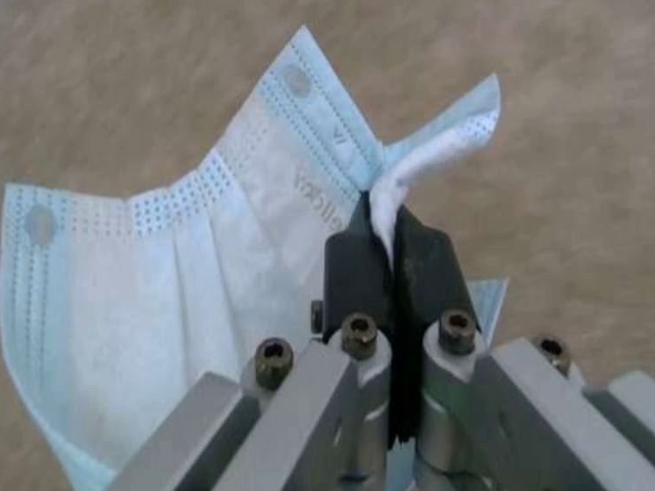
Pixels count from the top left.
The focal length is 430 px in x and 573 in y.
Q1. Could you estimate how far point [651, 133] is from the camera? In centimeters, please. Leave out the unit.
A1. 35.4

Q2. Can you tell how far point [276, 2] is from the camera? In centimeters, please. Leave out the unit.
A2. 40.8

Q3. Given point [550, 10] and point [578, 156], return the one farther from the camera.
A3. point [550, 10]

